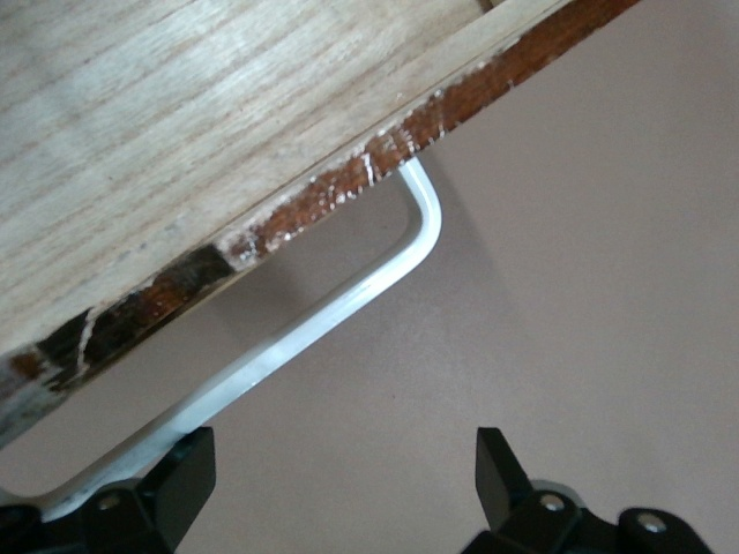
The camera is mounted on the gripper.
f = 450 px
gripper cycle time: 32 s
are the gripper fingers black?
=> Yes, the gripper fingers are black.
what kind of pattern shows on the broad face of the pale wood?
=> streaky wood grain
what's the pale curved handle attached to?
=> the wooden panel's edge
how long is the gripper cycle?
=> The gripper cycle time is 32 s.
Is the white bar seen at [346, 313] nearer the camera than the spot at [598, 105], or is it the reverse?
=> white bar seen at [346, 313]
